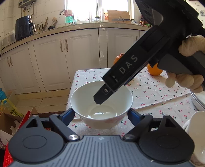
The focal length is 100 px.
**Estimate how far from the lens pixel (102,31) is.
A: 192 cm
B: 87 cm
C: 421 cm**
B

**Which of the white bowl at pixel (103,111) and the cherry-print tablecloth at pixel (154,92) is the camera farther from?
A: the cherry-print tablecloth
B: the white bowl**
A

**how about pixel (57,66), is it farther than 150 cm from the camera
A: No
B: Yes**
A

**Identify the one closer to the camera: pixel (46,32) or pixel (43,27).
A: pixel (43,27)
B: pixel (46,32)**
B

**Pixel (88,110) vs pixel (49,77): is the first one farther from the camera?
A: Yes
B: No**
B

